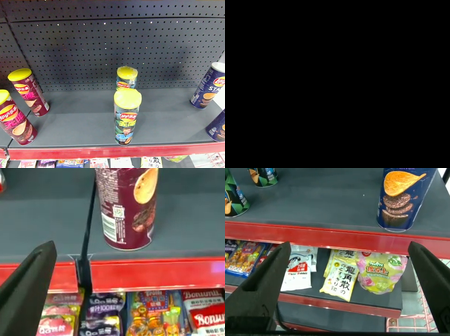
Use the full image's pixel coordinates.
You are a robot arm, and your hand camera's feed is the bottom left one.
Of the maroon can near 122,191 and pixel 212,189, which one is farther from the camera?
pixel 212,189

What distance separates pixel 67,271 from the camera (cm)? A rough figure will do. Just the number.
29

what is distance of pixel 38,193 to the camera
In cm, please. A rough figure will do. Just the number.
41

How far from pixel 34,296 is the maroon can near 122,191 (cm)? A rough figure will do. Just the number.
17

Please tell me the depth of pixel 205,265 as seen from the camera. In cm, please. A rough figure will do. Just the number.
28

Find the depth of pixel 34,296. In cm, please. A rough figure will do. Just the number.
10

